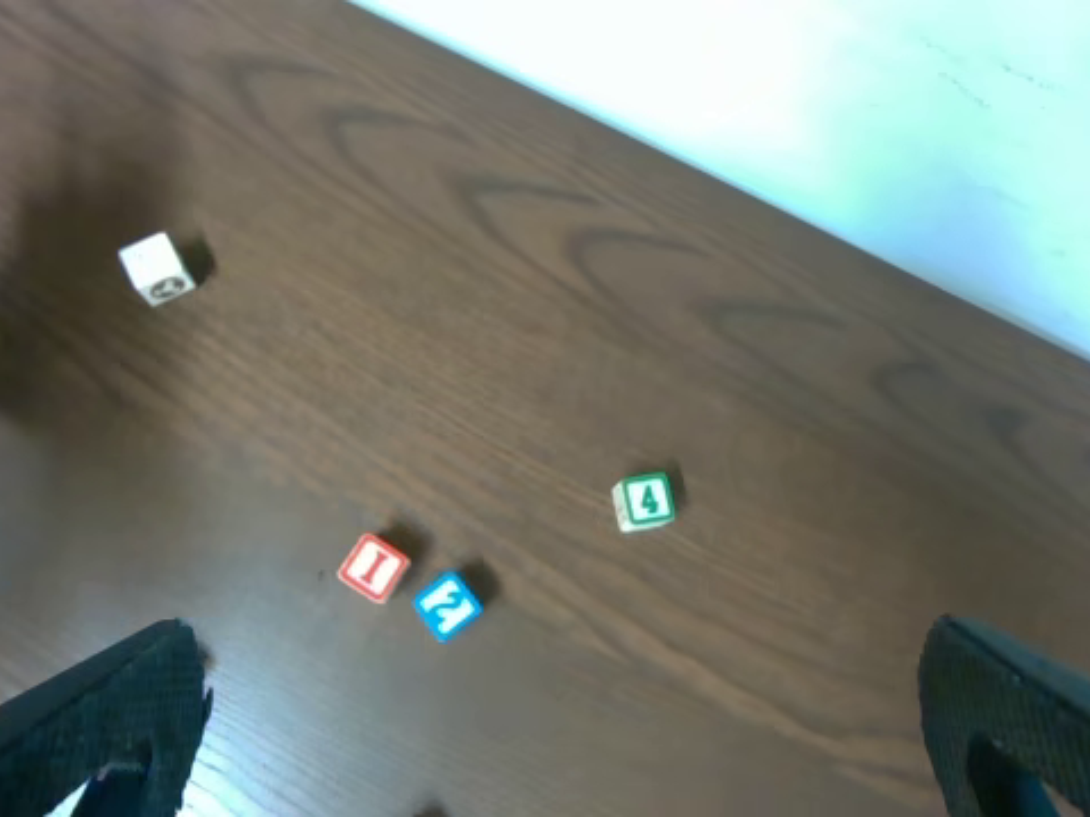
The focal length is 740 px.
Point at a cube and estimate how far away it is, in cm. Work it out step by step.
Location: (643, 502)
Opposite edges: (617, 507), (670, 496)
Size in the image = √((670 - 617)² + (507 - 496)²) = 54 px
Actual size ≈ 3.4 cm
Distance from the camera = focal length · actual size / size in the image = 740 · 3.4 / 54 = 46.6 cm
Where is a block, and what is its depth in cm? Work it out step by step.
Location: (371, 568)
Opposite edges: (350, 552), (397, 583)
Size in the image = √((397 - 350)² + (583 - 552)²) = 56 px
Actual size ≈ 3.3 cm
Distance from the camera = focal length · actual size / size in the image = 740 · 3.3 / 56 = 43.6 cm
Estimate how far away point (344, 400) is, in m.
0.484
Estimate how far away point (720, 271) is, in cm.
54.2
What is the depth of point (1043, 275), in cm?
54.0
